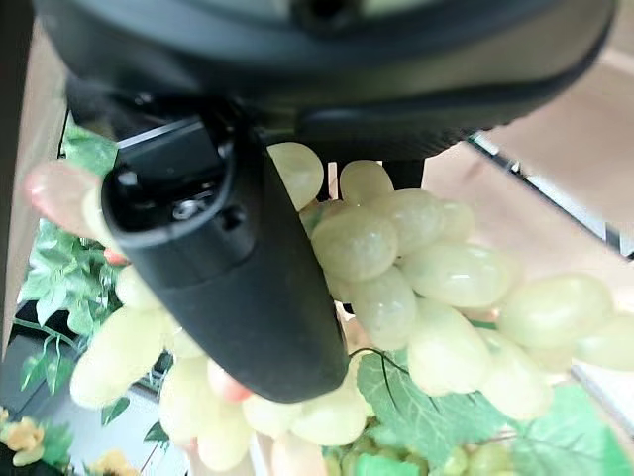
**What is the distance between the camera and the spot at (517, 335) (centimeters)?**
9.0

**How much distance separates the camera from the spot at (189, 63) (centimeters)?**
4.2

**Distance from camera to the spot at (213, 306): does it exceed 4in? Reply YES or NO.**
NO

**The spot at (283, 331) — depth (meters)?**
0.060

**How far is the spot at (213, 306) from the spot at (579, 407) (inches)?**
7.5

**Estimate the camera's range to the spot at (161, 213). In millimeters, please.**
49

